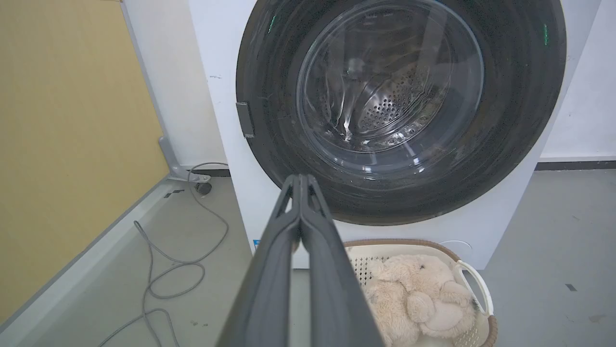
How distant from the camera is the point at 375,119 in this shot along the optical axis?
46.1cm

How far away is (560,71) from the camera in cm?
30.6

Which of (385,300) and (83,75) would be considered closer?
(385,300)

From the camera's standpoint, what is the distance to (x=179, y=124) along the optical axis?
105.1 cm

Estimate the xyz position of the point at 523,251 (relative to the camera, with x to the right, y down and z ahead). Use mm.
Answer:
(641, 251, 667)

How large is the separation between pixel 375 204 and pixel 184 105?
914 mm

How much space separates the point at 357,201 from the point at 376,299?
0.685 ft

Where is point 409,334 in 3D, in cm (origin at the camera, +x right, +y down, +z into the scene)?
(19.7, 32.3, 44.1)

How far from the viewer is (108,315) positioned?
60.7 centimetres

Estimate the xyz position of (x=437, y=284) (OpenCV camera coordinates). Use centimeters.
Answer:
(25.8, 23.2, 45.4)

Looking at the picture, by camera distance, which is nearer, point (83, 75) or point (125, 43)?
point (83, 75)

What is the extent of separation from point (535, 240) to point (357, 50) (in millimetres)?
810

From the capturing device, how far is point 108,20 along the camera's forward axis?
756mm

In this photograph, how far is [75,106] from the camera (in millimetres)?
679

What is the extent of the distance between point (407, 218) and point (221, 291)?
53.1 cm

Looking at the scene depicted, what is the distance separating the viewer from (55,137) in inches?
24.72

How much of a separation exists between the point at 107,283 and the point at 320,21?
0.925 meters

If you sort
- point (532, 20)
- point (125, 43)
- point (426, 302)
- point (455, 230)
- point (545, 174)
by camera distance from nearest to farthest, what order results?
point (532, 20) < point (426, 302) < point (455, 230) < point (125, 43) < point (545, 174)

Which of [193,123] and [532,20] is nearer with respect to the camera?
[532,20]

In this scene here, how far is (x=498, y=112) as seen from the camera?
36.5 centimetres

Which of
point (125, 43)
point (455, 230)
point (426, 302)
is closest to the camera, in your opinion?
point (426, 302)

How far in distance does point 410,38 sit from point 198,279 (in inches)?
31.07

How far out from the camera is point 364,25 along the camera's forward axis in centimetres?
36.2
